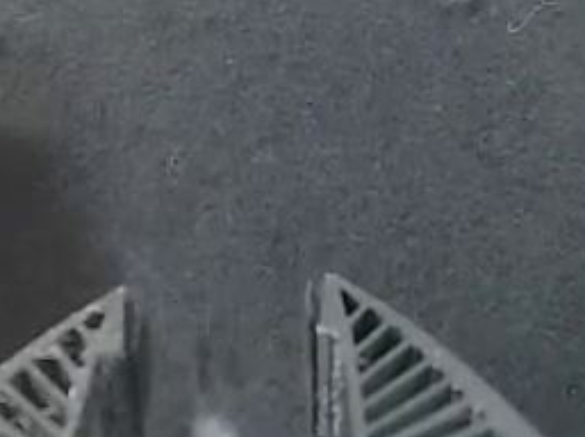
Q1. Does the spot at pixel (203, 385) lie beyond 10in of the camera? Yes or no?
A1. No.

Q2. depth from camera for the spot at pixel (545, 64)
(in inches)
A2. 10.0in.

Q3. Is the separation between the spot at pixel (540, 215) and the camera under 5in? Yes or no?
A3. No.

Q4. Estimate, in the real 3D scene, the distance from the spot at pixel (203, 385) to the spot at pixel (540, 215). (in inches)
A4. 3.3in.

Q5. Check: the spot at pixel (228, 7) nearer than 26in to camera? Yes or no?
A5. Yes.

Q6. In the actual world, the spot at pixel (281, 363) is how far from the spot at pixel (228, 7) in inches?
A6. 4.1in.

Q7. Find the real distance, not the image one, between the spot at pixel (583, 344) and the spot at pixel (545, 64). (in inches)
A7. 2.9in.

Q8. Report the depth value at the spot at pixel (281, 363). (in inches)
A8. 8.6in.

